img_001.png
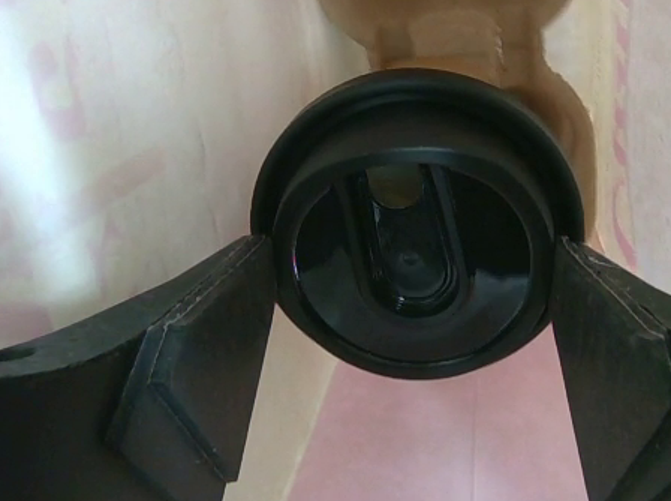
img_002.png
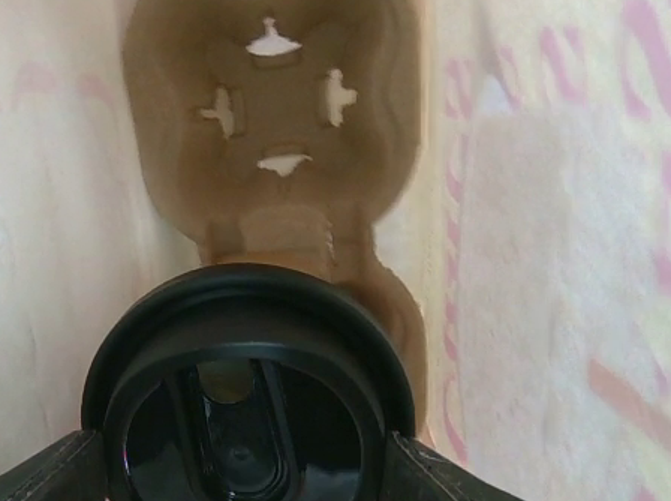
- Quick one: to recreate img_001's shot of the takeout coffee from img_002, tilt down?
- yes
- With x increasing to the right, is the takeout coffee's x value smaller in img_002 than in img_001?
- yes
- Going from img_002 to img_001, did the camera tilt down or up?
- down
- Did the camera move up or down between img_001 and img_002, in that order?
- up
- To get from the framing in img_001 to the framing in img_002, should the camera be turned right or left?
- right
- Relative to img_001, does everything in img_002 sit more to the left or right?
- left
